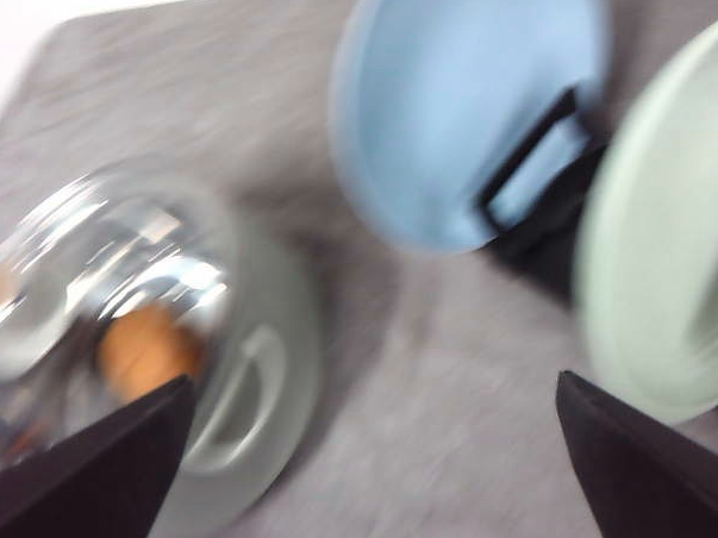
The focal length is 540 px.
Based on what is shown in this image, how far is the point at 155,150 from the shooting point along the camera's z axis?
630 mm

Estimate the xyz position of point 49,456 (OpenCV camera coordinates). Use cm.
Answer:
(-4.8, 2.9, 8.7)

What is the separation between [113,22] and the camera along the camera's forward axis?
800mm

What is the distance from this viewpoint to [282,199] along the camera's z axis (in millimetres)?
516

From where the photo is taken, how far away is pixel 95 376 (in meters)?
0.424

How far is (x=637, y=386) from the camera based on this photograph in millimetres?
264

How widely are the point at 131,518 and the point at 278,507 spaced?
1.067 ft

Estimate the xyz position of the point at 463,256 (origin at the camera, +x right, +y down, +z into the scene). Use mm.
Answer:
(81, -10, 415)

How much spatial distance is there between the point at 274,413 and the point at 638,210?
0.695 feet

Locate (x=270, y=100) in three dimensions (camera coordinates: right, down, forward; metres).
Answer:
(-0.095, -0.182, 0.583)

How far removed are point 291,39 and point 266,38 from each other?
0.039 m

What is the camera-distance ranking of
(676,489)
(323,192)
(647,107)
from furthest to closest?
(323,192)
(647,107)
(676,489)

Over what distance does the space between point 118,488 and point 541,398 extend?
1.011ft

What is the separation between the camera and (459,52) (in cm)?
34.2

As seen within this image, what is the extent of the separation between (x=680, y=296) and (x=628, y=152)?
120 mm

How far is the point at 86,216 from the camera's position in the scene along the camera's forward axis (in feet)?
1.281

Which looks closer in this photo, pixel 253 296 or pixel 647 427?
pixel 647 427

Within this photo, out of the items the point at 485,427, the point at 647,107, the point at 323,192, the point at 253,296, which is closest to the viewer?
the point at 647,107

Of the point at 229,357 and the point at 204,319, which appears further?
the point at 204,319

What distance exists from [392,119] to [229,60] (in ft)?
1.275

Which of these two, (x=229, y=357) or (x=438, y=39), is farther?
(x=438, y=39)

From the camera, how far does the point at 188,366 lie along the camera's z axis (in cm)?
37.6

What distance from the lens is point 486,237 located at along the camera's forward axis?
376mm
